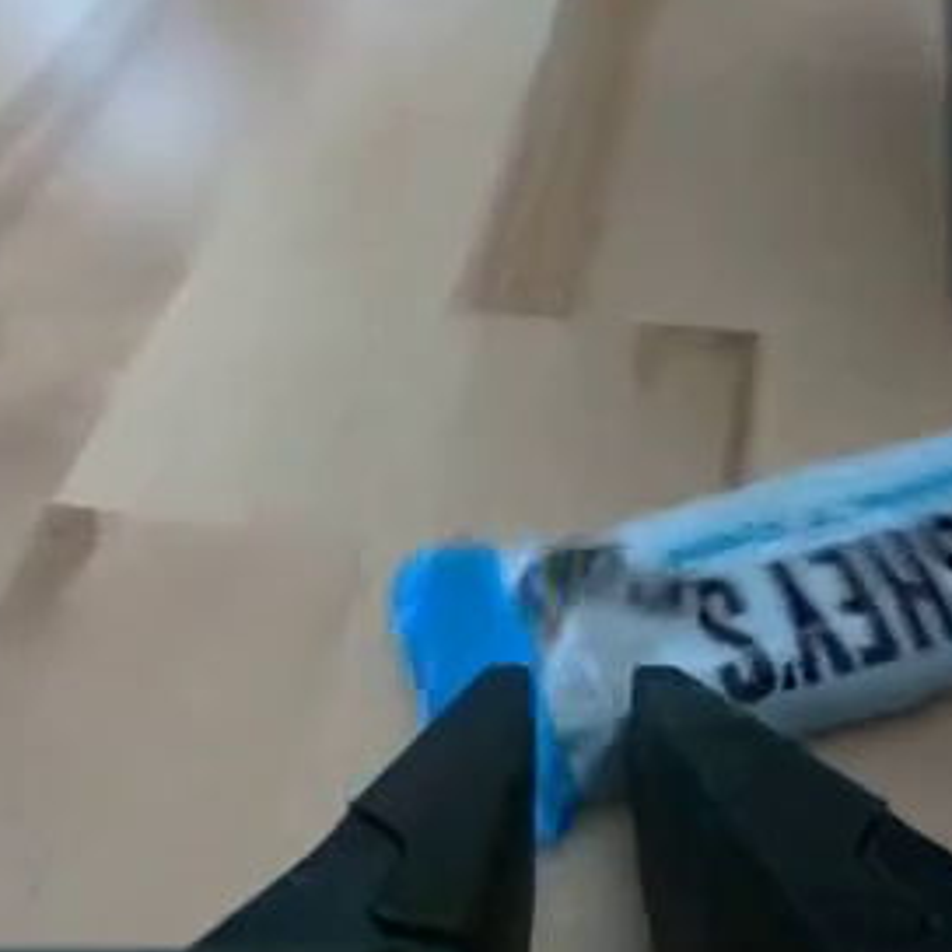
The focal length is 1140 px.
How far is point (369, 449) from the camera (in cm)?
14.8
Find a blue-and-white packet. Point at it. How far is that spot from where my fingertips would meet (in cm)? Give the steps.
Where the fingertips would meet: pixel (587, 715), depth ≈ 11.0 cm
Blue-and-white packet: pixel (894, 593), depth ≈ 11.5 cm
Ahead = object depth − fingertip depth = 11.5 − 11.0 = 0.5 cm
Right of the fingertips ≈ 3.2 cm
Down from the fingertips ≈ -1.1 cm
Total distance = √(ahead² + right² + down²) = √(0.5² + 3.2² + (-1.1)²) = 3.4 cm
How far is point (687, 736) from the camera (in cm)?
8.9
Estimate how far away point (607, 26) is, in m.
0.22
